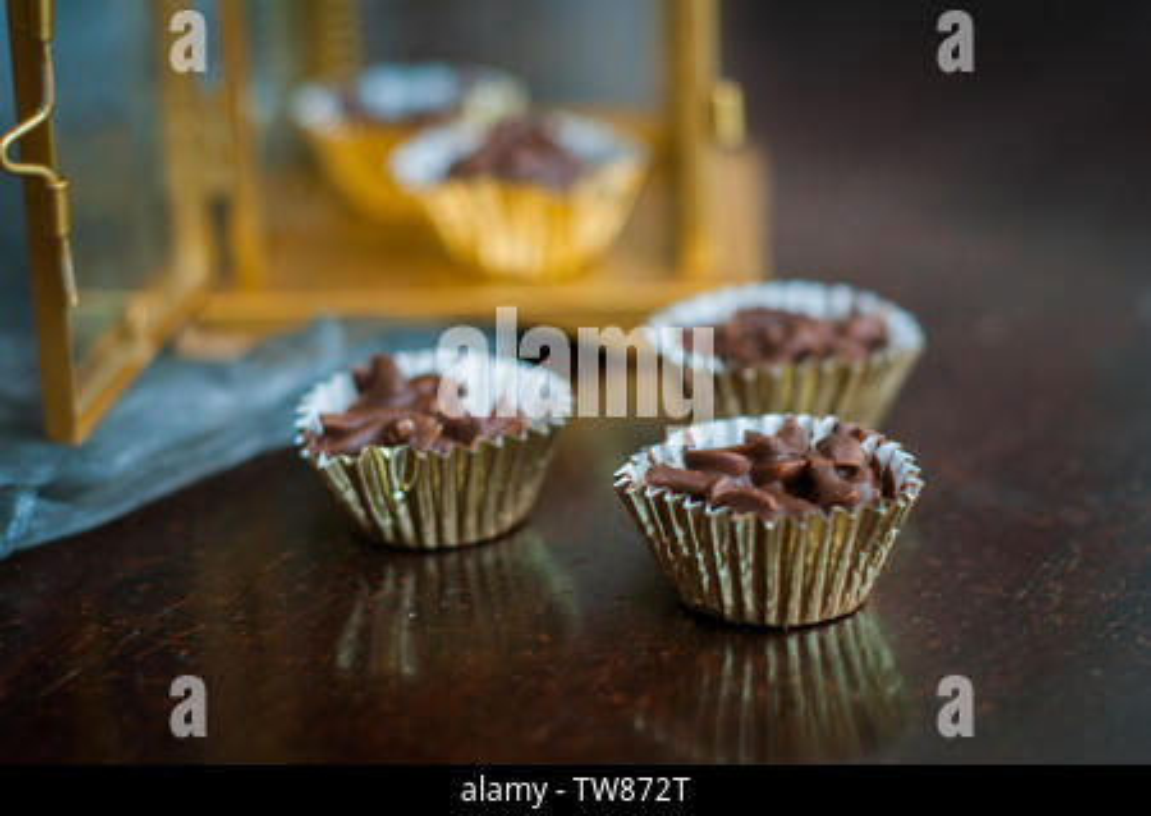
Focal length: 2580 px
A grasp on the pleated foil wrapper at pixel (768, 548) requires a jaw opening of about 1.5 inches.
As the crow flies, the chocolate truffle at pixel (781, 474) to the pleated foil wrapper at pixel (768, 548) is 0.6 inches.
The camera depth at the chocolate truffle at pixel (781, 474) is 15.3 inches.
Seen from the camera, the pleated foil wrapper at pixel (768, 548) lies at a depth of 14.9 inches.
The physical length of the chocolate truffle at pixel (781, 474) comes to roughly 1.4 inches.
